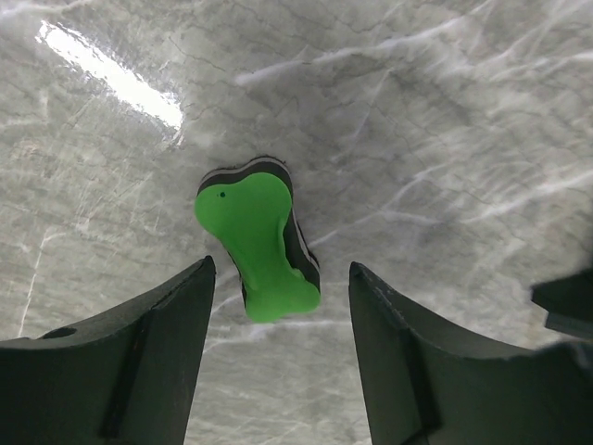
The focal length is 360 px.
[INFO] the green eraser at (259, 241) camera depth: 14 cm
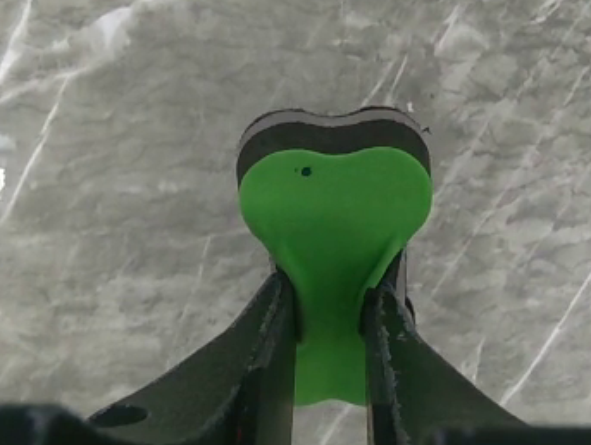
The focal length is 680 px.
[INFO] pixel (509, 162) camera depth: 30 cm
